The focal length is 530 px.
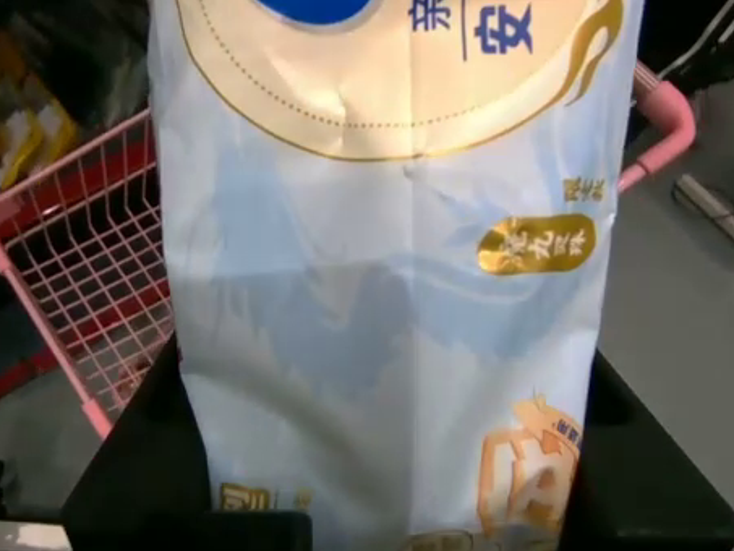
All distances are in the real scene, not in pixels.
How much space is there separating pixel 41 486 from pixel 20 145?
0.720 m

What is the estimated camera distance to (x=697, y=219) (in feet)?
5.334

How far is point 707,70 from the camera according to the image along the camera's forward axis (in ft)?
4.306

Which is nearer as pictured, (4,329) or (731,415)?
(4,329)

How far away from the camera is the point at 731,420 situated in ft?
4.789

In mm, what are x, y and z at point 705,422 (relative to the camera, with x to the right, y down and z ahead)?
(866, 379, 1440)

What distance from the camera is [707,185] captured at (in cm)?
169.4

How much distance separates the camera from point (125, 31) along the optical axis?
2.600 ft

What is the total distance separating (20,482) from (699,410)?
161.5 cm

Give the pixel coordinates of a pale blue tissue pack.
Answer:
(392, 268)

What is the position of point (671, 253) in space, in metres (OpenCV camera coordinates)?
(0.851, -0.060, 1.575)

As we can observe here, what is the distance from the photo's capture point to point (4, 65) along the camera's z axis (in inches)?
28.56

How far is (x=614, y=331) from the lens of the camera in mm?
1457

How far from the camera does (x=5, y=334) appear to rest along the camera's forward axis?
0.997m

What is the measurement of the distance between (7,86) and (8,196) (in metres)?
0.325

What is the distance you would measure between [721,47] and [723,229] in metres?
0.610

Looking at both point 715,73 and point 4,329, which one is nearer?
point 4,329
